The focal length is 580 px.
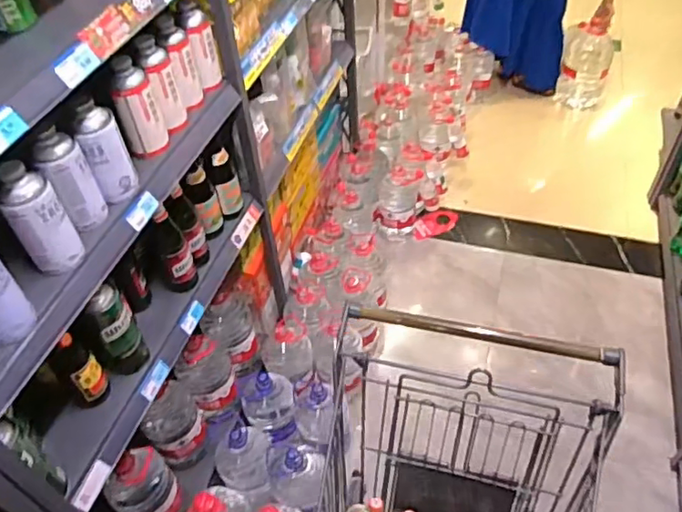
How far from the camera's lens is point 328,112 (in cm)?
218.7

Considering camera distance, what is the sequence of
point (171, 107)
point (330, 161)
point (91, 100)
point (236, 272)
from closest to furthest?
point (91, 100), point (171, 107), point (236, 272), point (330, 161)

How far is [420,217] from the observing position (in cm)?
237.8

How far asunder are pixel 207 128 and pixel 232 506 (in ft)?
3.133

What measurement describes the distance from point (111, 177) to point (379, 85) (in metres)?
1.960

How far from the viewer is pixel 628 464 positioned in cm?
175.7

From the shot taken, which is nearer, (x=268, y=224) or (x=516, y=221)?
(x=268, y=224)

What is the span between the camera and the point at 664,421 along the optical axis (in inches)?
70.77

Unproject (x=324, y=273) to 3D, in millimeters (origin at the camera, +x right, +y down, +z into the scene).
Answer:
(-53, 57, 1860)

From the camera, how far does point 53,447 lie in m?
1.087

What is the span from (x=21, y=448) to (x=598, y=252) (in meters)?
2.075

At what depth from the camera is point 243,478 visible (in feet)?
5.130

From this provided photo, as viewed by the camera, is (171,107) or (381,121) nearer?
(171,107)

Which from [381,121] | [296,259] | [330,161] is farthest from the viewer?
[381,121]

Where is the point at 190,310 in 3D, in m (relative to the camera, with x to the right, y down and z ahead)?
(-0.339, 0.122, 1.308)

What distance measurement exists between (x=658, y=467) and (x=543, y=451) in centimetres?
95.8

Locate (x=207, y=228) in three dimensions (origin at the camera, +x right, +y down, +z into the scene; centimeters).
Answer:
(-31.5, -6.5, 136.6)

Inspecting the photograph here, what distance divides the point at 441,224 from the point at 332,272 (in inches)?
29.43

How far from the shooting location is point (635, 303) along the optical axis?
216.6cm

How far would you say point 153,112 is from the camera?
1.083 metres

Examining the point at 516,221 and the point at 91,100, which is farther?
the point at 516,221

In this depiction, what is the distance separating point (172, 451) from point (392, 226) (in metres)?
1.205

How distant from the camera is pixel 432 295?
2234 millimetres
